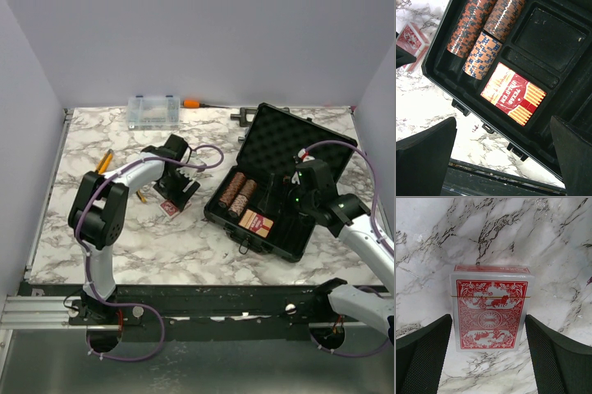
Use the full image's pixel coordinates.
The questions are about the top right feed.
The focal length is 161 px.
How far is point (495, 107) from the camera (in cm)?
27.0
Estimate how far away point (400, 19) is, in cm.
36.0
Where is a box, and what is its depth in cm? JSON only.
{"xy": [513, 93], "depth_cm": 25.5}
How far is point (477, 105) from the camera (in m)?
0.264
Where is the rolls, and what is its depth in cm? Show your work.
Pixel: (482, 56)
Endpoints: (470, 75), (492, 38)
Size in the image = √((492 - 470)² + (75 - 38)²) = 43 px
Real size ≈ 6.5 cm
Depth = focal length · real size / size in the image = 161 · 6.5 / 43 = 24.3 cm
